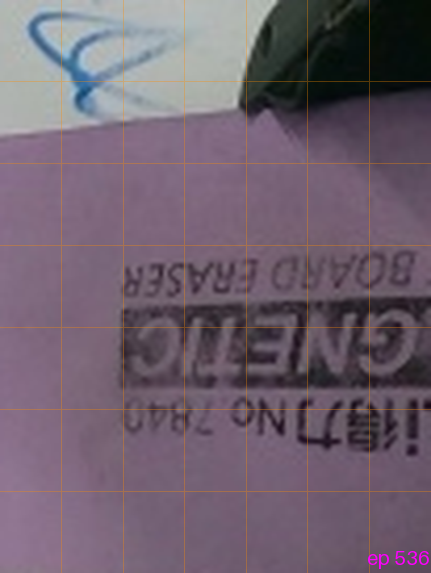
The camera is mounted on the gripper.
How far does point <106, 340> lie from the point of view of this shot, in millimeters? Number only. 92
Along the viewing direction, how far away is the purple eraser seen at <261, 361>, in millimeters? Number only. 85
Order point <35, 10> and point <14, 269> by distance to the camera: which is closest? point <14, 269>
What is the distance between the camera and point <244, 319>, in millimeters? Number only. 87
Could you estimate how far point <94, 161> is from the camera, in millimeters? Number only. 97
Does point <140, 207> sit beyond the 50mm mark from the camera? yes
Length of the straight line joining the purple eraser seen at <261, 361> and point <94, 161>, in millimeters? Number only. 28
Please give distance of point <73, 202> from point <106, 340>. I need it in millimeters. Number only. 15
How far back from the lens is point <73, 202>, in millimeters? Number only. 97
